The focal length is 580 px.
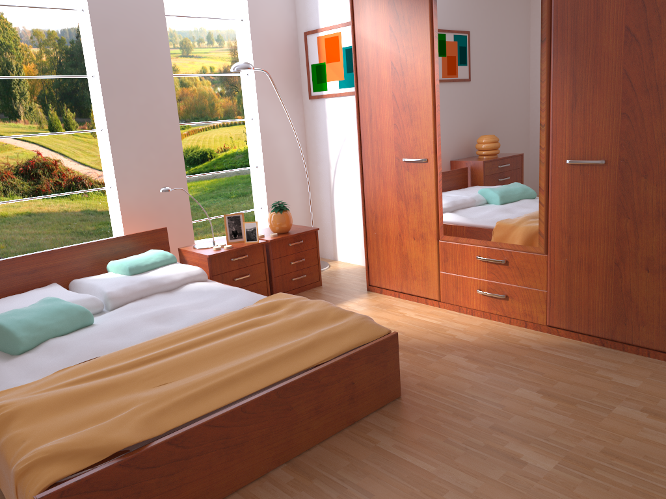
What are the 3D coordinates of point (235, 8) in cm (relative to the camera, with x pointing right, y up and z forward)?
(-75, 184, 440)

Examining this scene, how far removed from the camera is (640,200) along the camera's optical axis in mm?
2567

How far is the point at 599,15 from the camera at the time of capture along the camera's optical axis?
8.31 feet

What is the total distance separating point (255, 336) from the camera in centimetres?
238

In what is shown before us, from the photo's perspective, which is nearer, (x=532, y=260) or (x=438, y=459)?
(x=438, y=459)

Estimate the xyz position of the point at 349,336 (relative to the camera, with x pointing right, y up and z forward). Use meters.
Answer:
(0.07, -0.36, 2.36)

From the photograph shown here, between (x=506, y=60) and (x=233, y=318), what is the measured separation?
184cm

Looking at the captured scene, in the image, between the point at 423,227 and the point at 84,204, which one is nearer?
the point at 423,227

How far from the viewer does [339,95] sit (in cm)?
441

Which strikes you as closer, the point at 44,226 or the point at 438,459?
the point at 438,459

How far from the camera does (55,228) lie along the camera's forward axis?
5.52 metres

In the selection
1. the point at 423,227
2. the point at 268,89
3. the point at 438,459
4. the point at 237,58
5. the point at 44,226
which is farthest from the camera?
the point at 237,58

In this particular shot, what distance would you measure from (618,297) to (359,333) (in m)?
1.30

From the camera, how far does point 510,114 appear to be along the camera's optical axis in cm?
293

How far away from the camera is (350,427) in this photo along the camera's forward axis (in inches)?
89.8

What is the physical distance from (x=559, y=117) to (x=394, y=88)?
1.05 m

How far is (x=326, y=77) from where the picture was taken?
448 centimetres

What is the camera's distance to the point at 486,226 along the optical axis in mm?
3172

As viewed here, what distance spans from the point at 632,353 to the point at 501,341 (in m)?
0.60

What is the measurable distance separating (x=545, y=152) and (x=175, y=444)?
216 centimetres

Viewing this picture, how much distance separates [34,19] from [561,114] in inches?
185

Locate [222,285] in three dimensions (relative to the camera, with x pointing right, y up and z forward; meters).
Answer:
(-0.62, -0.20, 3.22)

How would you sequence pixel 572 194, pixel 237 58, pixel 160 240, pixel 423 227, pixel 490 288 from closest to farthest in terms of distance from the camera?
1. pixel 572 194
2. pixel 490 288
3. pixel 423 227
4. pixel 160 240
5. pixel 237 58
